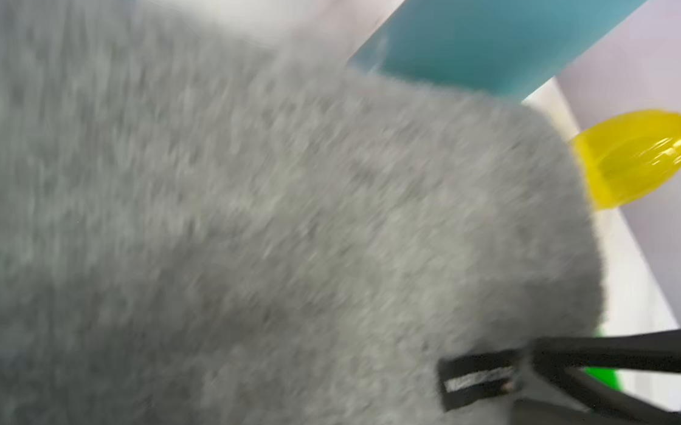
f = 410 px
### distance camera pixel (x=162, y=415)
11.3 centimeters.

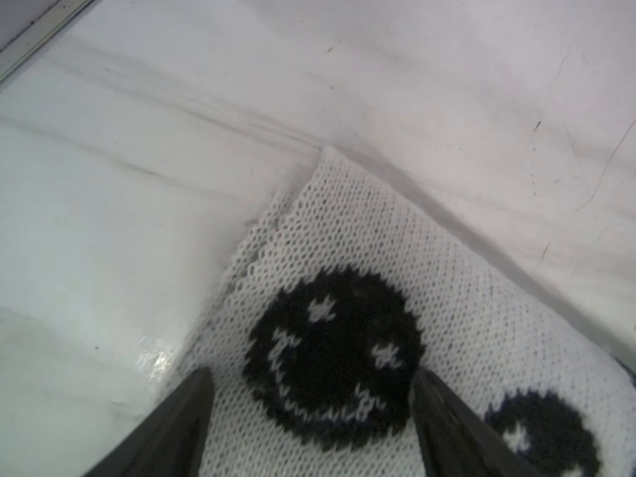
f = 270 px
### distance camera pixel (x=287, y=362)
10.1 centimeters.

